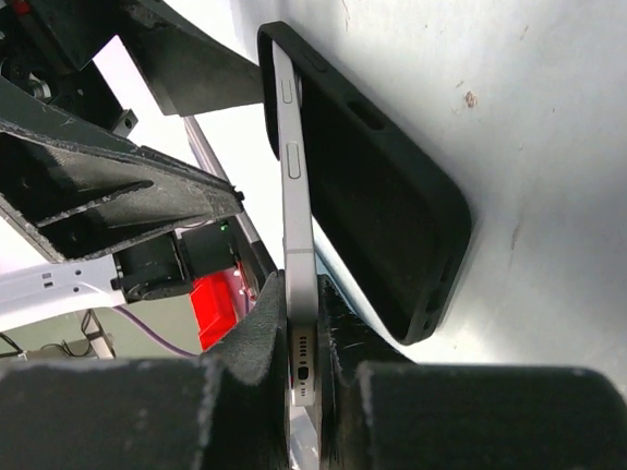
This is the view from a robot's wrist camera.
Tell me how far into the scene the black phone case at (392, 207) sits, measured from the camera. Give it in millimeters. 143 mm
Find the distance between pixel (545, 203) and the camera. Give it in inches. 3.8 in
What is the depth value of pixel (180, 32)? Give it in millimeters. 218 mm
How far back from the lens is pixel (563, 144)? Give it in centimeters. 8.8 cm
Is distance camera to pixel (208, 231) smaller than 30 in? yes
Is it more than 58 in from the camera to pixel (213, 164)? no
